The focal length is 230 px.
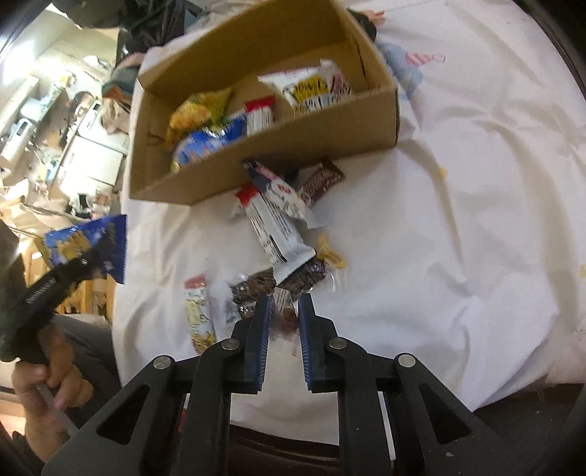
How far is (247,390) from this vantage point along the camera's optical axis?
0.063 m

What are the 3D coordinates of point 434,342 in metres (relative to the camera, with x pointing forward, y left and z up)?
(0.131, -0.115, -0.075)

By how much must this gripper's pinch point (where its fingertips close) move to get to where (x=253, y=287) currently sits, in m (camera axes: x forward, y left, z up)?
(0.090, 0.031, -0.007)

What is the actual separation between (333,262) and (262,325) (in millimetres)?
115

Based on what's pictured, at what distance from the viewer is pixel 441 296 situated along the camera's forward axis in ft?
0.451

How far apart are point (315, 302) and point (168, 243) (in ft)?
0.824

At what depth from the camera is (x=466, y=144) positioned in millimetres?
141

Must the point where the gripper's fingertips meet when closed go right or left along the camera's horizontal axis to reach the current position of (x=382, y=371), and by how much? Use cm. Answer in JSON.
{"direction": "right", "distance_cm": 3.3}

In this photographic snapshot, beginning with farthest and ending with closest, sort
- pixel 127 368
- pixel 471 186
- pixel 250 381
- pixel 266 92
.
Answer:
1. pixel 127 368
2. pixel 266 92
3. pixel 471 186
4. pixel 250 381

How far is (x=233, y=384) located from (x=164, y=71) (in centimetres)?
35.3

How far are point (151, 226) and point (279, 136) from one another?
31.1 centimetres

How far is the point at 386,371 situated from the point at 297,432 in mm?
176

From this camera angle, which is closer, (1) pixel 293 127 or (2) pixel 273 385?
(1) pixel 293 127

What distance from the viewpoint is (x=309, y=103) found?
0.585ft

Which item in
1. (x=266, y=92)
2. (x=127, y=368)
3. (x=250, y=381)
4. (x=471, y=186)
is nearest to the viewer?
(x=250, y=381)

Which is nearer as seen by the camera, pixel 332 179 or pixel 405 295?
pixel 405 295

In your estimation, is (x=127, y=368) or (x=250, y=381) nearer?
(x=250, y=381)

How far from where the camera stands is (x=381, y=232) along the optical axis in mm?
175

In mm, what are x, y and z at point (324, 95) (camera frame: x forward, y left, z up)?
(174, -38, 138)

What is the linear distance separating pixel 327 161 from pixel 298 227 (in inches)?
2.86

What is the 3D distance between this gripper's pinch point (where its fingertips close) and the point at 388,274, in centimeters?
8.8

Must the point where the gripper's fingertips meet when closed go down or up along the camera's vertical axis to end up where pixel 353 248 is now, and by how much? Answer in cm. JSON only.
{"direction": "up", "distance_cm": 3.2}

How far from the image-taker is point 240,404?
0.203 metres

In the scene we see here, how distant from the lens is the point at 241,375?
0.214 ft

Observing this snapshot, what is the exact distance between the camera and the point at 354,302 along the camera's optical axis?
171mm

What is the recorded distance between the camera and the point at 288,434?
0.554ft

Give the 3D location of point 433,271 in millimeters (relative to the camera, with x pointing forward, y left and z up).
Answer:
(145, -115, -21)
